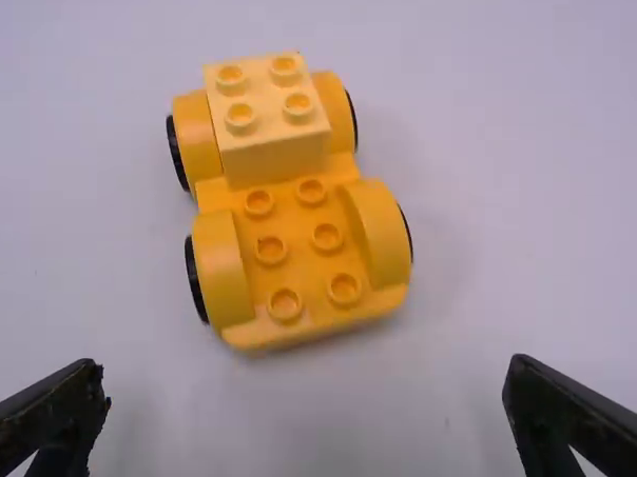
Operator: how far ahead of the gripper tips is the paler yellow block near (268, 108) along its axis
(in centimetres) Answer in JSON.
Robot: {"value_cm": 5.1}
